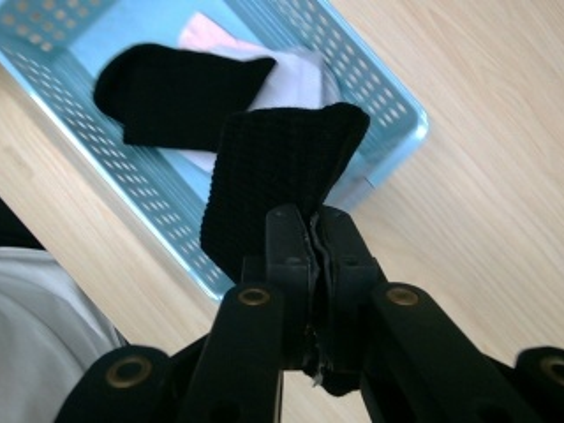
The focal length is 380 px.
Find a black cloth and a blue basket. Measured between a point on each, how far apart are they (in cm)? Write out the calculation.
Black cloth: pixel (168, 90), depth ≈ 32.6 cm
Blue basket: pixel (55, 39), depth ≈ 34.7 cm
Offset in the image plane ≈ 12.2 cm
Depth offset = 34.7 - 32.6 = 2.1 cm
Total distance = √(offset in the image plane² + depth offset²) = √(12.2² + 2.1²) = 12.4 cm
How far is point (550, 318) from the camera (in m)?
0.365
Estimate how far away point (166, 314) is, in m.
0.372
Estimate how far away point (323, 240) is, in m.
0.093
